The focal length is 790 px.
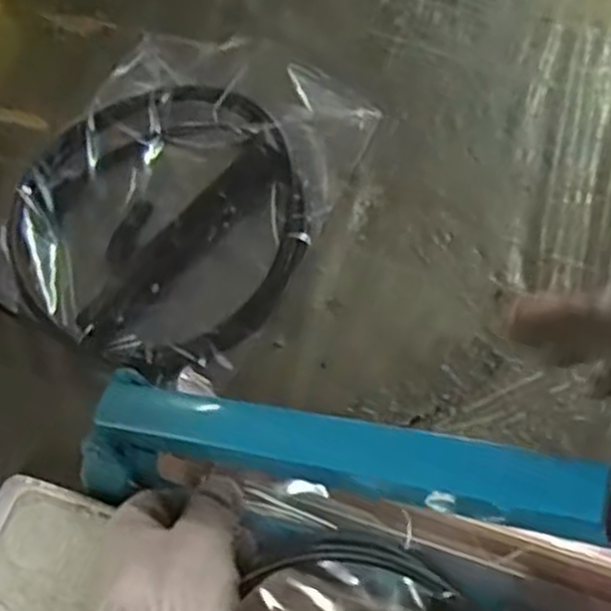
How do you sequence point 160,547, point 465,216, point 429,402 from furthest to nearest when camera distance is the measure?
point 465,216 → point 429,402 → point 160,547

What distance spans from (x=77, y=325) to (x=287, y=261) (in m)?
0.163

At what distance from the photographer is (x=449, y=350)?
0.567 m

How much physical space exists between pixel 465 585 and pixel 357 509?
2.74 inches

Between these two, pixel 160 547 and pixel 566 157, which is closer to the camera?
pixel 160 547

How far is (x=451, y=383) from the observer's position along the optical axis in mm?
551

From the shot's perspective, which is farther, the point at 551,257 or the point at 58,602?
the point at 551,257

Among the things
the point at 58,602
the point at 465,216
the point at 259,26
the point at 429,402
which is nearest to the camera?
the point at 58,602

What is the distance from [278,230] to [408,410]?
17.5cm

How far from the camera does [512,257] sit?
597 millimetres

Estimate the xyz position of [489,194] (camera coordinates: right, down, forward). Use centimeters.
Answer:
(14.3, -8.5, 63.4)

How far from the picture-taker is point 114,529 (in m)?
0.366

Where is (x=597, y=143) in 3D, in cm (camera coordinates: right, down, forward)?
(23.2, -12.7, 65.5)

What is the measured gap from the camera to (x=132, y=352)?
551mm

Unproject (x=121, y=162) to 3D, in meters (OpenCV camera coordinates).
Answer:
(-0.148, -0.114, 0.644)

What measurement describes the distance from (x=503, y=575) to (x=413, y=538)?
5.0 cm

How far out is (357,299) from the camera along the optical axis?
591 mm

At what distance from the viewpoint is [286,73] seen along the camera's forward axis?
644 mm

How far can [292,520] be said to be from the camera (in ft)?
1.396

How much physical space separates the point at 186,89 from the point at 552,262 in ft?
1.070

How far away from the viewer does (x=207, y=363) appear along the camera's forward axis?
555 millimetres

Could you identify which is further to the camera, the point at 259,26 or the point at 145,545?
the point at 259,26

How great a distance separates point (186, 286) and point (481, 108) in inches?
11.48
